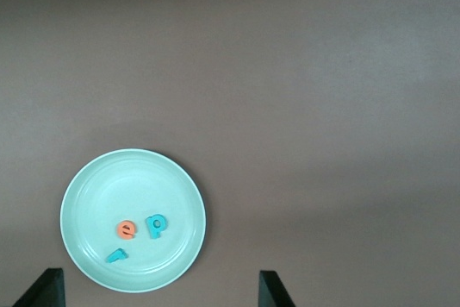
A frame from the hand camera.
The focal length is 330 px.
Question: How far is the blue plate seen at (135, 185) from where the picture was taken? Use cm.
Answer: 47.0 centimetres

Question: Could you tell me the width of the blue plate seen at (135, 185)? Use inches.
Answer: 7.8 inches

